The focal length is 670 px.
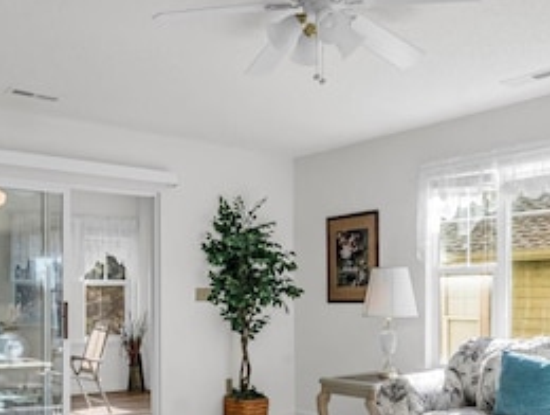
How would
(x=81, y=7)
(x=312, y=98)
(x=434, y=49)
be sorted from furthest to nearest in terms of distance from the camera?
1. (x=312, y=98)
2. (x=434, y=49)
3. (x=81, y=7)

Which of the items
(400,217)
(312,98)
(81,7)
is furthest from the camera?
(400,217)

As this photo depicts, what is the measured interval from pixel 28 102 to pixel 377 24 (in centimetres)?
267

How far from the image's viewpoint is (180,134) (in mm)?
5625

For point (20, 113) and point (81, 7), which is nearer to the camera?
point (81, 7)

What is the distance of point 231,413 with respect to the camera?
5.58 metres

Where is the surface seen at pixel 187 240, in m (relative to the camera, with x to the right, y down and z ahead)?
(-0.75, 0.30, 5.73)

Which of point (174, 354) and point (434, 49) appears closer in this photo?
point (434, 49)

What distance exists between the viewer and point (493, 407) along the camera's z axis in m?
3.82

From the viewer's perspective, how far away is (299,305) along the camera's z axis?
629cm

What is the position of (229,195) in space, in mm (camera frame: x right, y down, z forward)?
(-410, -80, 6040)

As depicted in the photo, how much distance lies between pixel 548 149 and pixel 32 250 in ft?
12.0

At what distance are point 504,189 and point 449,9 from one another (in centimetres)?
193

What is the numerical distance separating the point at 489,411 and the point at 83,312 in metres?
5.30

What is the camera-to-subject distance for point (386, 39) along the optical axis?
2922 mm

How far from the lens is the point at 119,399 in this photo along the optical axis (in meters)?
7.51

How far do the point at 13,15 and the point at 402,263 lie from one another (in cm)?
340

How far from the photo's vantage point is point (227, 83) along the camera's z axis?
4.27 meters

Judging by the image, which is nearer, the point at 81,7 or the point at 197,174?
the point at 81,7

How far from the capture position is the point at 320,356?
6014 mm

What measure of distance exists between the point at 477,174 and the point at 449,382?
1.61 metres

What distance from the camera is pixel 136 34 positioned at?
348 cm

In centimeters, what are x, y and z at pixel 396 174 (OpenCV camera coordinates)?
(98, -24, 558)
